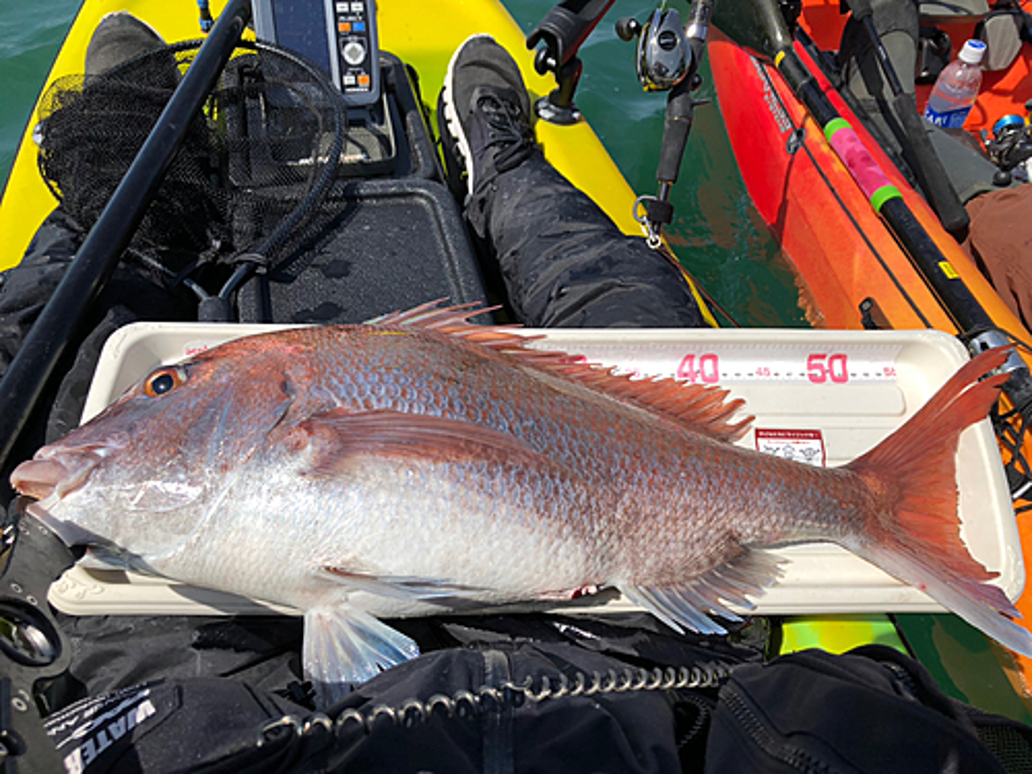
the black fishing net width, estimated ... 333 millimeters
farther from lens, the coiled cable or the white measuring board ... The white measuring board
the coiled cable measured width ... 16 millimeters
the fish dorsal fin at pixel <614, 384> overall length ... 290 millimeters
